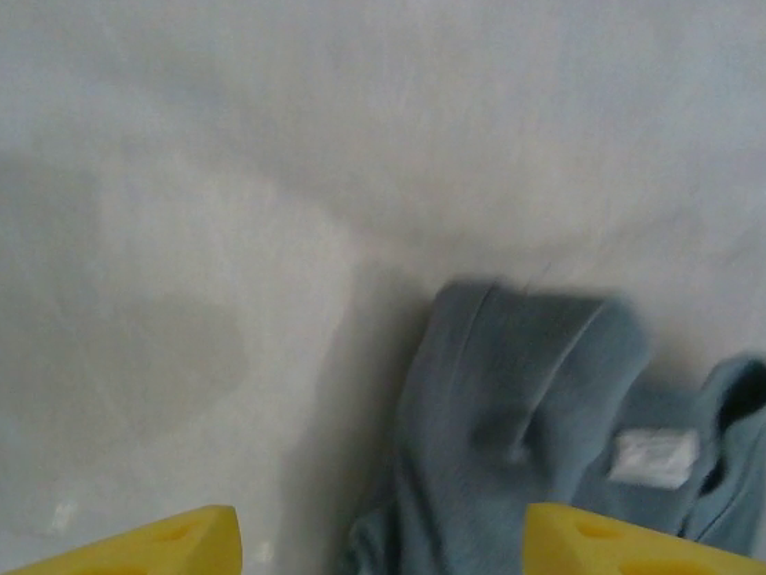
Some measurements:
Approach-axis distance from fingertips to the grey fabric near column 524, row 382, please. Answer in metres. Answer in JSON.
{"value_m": 0.050}
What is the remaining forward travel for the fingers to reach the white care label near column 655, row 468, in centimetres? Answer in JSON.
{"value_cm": 6.9}
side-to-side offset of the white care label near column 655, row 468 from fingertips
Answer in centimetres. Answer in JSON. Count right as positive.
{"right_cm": 9.0}
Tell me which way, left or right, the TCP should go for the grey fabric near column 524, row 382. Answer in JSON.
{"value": "right"}
